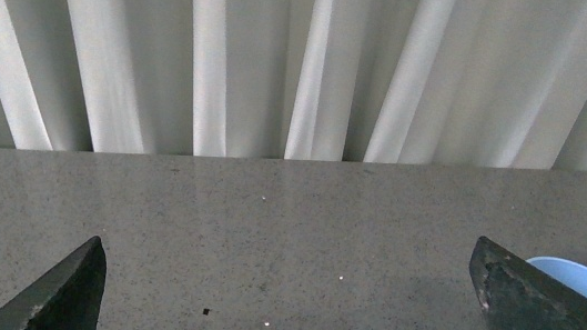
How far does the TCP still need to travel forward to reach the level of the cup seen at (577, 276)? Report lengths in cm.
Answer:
16.8
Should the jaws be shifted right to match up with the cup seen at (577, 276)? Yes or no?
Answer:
Yes.
